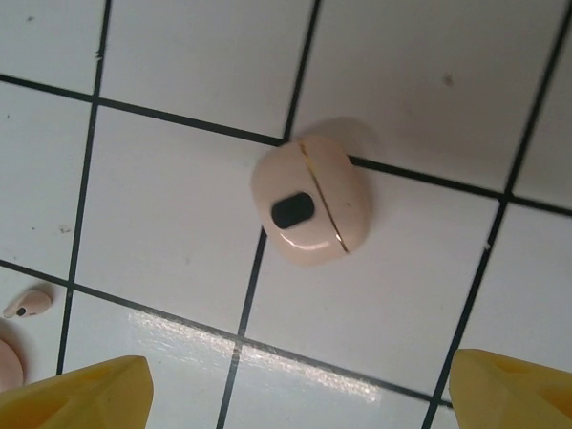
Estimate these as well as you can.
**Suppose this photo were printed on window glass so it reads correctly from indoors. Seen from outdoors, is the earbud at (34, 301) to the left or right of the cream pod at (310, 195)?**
right

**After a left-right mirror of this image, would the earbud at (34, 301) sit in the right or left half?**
right

